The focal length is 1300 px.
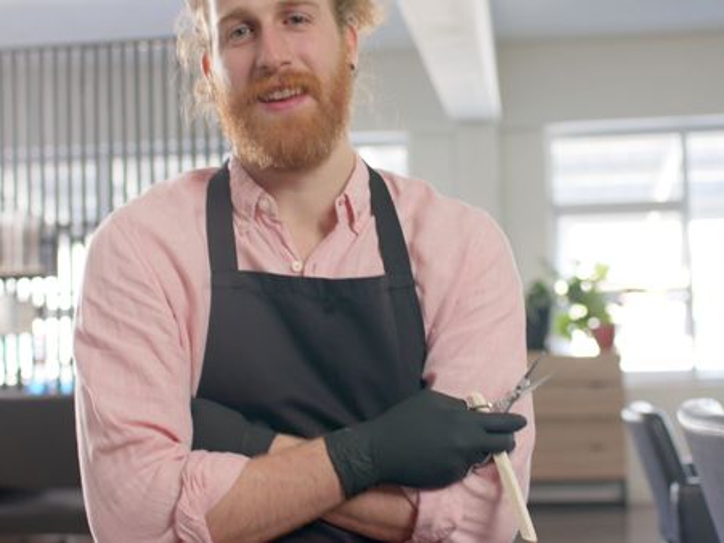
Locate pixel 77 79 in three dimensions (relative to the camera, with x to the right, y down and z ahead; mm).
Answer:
(-2158, -1457, 9912)

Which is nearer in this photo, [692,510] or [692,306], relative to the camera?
[692,510]

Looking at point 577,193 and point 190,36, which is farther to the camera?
point 577,193

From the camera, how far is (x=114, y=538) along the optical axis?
133 cm

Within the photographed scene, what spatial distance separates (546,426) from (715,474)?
19.9ft

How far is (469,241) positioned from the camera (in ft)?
4.81

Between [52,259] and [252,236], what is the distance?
729 cm

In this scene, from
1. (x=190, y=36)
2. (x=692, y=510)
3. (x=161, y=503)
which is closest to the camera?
(x=161, y=503)

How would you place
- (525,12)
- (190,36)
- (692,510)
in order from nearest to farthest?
(190,36), (692,510), (525,12)

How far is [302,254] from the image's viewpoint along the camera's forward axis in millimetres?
1481

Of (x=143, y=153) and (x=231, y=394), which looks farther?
(x=143, y=153)

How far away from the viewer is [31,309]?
765 cm

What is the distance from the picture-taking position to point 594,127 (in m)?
9.91

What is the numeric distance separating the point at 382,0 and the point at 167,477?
2.44ft

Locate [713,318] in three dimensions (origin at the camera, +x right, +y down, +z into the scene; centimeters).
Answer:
(267, 36, 985)

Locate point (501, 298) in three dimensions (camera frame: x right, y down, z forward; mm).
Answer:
(159, 30, 1476)

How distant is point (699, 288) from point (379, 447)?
892cm

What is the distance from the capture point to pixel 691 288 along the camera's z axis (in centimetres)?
984

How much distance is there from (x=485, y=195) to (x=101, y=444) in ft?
27.7

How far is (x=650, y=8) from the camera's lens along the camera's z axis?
8.87 meters

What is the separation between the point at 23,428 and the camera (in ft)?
16.9

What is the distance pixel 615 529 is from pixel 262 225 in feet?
21.4

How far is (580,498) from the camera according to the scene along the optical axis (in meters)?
9.37
